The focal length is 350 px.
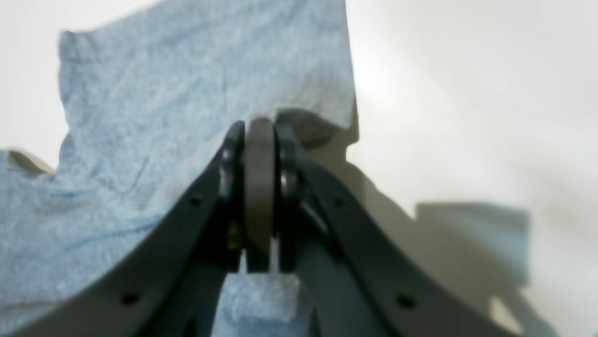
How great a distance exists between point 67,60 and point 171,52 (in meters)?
0.083

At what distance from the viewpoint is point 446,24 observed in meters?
0.167

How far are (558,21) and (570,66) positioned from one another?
19 mm

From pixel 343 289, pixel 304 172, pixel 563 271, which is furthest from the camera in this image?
pixel 563 271

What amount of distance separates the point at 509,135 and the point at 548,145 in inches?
0.58

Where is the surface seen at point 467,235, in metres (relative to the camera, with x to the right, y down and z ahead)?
(0.076, 0.031, 0.165)

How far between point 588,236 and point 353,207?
0.421 feet

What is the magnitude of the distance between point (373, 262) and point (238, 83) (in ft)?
0.482

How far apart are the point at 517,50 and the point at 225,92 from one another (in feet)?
0.459

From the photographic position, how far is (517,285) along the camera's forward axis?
0.160 metres

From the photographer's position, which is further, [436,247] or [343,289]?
[436,247]

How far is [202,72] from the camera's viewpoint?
0.195 metres

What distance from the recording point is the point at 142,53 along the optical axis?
0.677 feet

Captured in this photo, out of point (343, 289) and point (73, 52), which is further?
point (73, 52)

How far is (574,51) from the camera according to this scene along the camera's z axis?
15.3 cm

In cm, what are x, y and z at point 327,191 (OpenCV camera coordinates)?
(0.7, 0.6, 8.9)

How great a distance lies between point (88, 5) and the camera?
0.753ft

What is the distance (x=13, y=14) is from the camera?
0.254 m

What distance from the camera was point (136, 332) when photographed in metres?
0.048

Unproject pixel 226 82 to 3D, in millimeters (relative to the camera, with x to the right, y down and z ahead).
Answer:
(-41, -48, 192)

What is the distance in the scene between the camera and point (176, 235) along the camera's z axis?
0.235 ft

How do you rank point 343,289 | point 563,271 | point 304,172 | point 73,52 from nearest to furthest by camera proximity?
point 343,289
point 304,172
point 563,271
point 73,52
